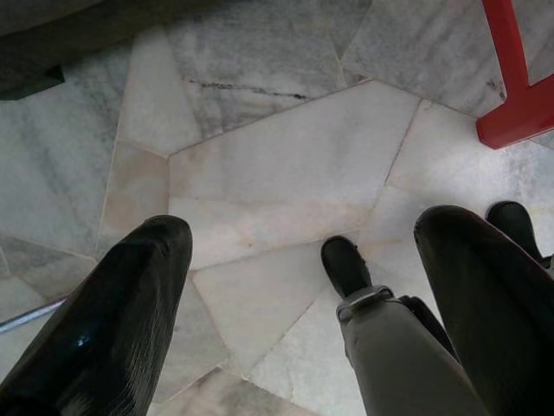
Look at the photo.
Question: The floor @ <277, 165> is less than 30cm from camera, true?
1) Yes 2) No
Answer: 2

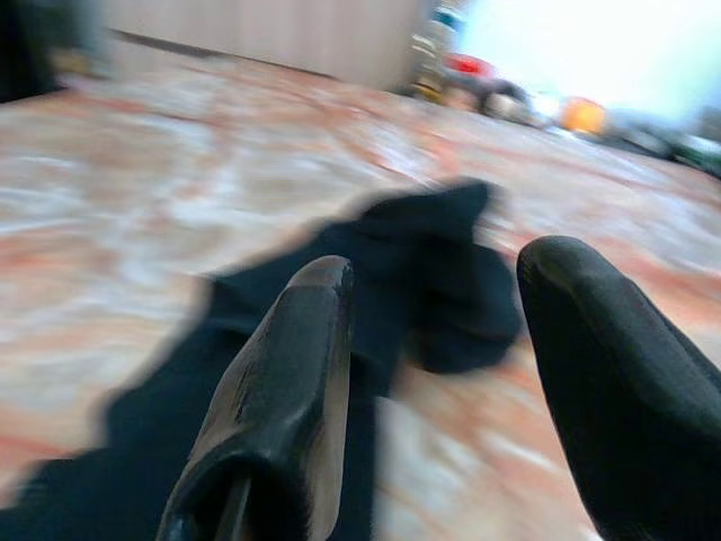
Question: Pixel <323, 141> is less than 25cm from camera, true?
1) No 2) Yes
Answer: 1

